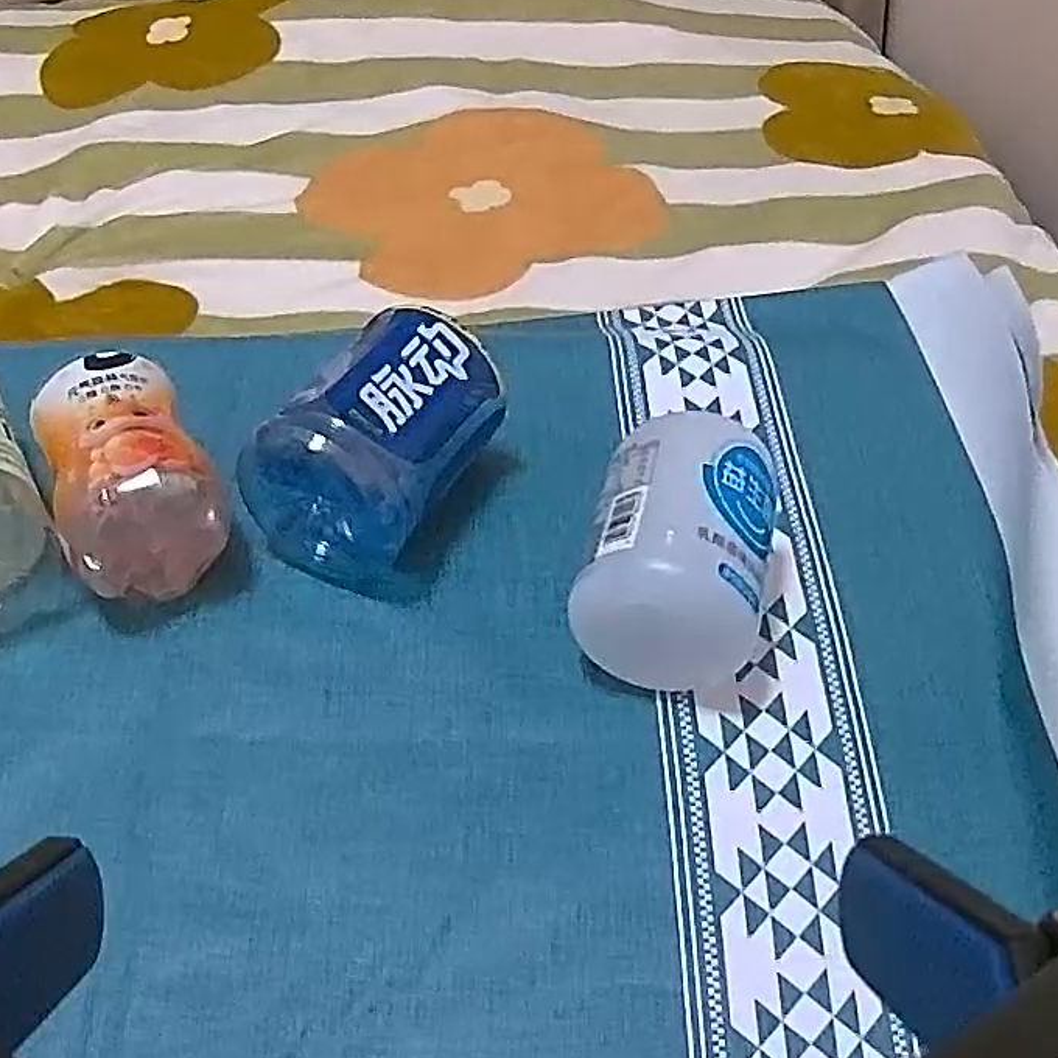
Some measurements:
[request] Is the width of the blue label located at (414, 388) small enough for fingers that open to 3 centimeters? (Y/N)
[reply] N
[request] For reaching the blue cloth located at (414, 900), does the blue label go up or down in the picture?
[reply] down
